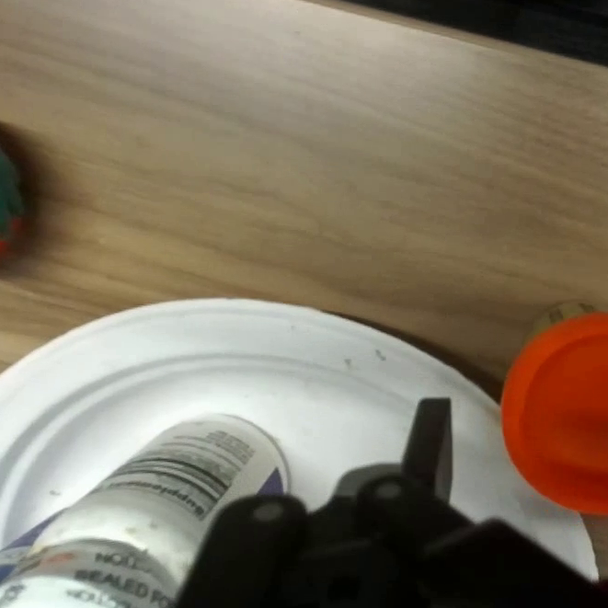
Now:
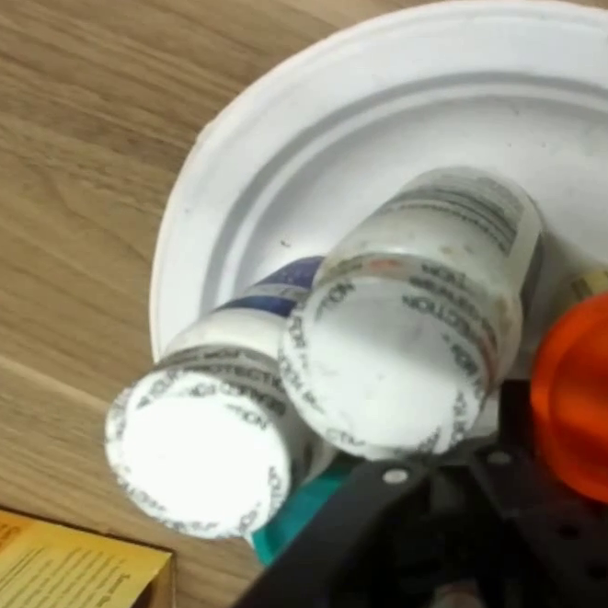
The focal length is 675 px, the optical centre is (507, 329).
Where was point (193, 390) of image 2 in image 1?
out of view
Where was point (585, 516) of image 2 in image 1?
on the gripper
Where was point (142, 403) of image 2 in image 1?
out of view
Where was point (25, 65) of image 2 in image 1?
out of view
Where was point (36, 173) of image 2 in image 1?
out of view
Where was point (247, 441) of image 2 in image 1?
out of view
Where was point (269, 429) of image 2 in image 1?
out of view
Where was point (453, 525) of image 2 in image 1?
on the gripper
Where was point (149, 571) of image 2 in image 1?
out of view
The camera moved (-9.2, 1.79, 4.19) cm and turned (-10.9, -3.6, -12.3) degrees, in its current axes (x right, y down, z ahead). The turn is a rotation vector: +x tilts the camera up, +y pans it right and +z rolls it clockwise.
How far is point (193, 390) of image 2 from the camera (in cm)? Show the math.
Same point in image 1: out of view, so can't triangulate
Depth ≈ 12.9 cm
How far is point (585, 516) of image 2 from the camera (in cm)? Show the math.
Same point in image 1: it moves with the camera, so can't triangulate
Depth ≈ 9.9 cm
